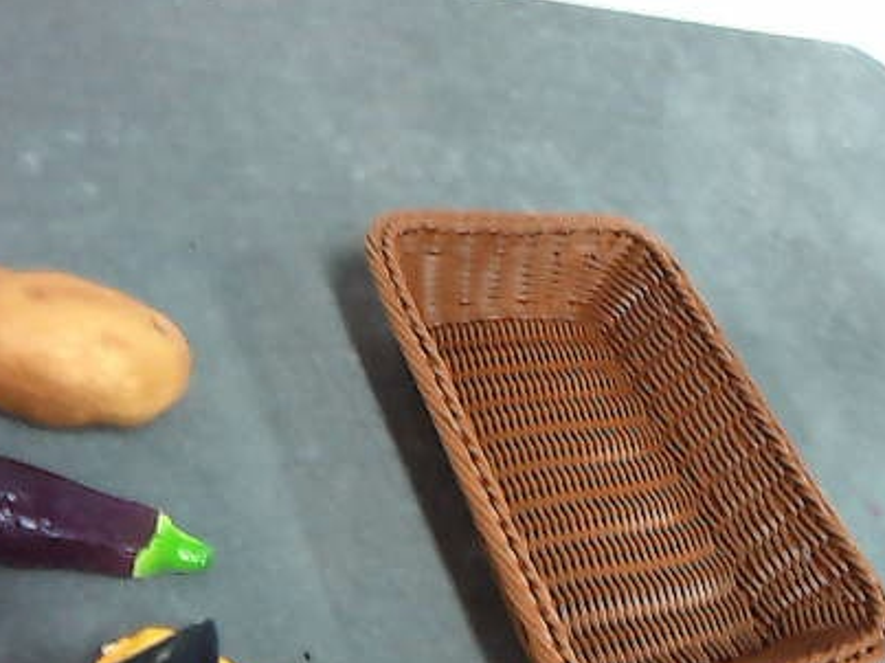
The brown potato, relative to the gripper: left side or right side?
Left.
How much distance separates the camera from the brown potato? I need it in inches.
15.6 inches.
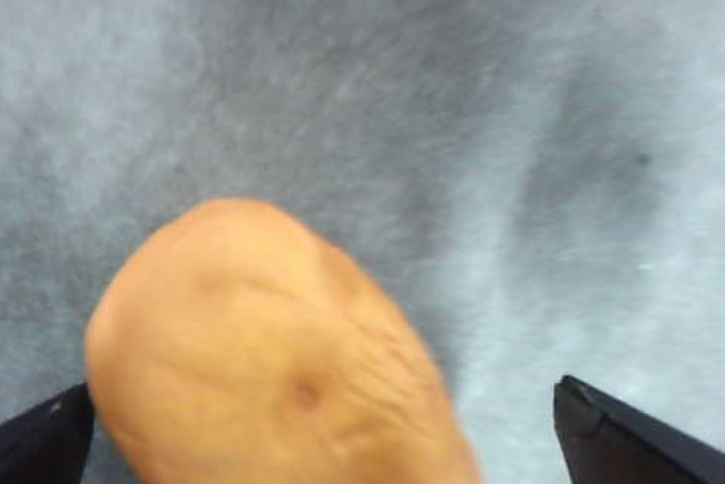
How much distance separates the camera from the brown potato? I need it in inches.
4.4 inches.
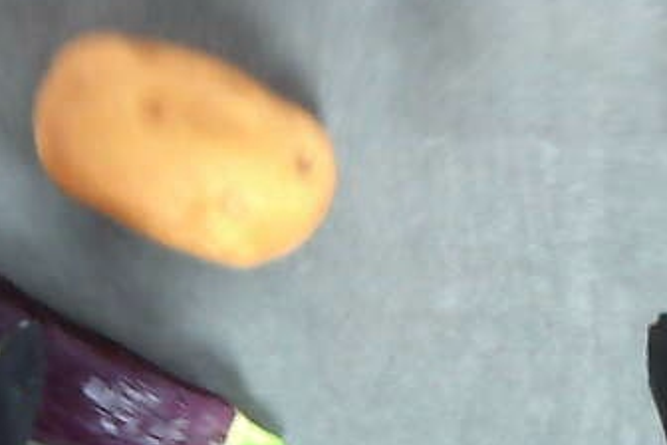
How much distance separates the camera from the brown potato? I need it in inches.
10.1 inches.
